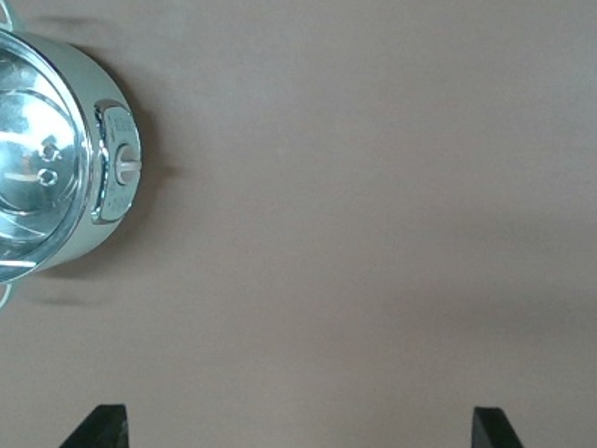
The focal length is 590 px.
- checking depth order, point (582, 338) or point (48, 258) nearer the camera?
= point (48, 258)
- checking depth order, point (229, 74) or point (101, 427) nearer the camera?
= point (101, 427)
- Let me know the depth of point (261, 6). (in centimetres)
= 63.4
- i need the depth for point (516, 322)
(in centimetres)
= 65.6
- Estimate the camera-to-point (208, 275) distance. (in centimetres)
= 68.4
